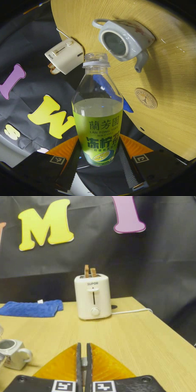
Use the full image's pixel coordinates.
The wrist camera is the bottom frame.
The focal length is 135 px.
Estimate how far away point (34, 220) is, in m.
0.711
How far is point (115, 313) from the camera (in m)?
0.523
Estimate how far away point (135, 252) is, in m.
0.633
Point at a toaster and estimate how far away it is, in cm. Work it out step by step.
Position in the image: (92, 295)
Endpoints: (75, 294), (109, 290)
Span in the image = √((109 − 75)² + (294 − 290)²) = 34 px
Real span ≈ 12.2 cm
Distance from the camera = focal length × real span ÷ span in the image = 135 × 12.2 ÷ 34 = 48.4 cm
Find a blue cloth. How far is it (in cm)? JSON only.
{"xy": [29, 307], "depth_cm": 63.6}
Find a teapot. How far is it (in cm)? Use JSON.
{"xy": [12, 349], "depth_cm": 20.0}
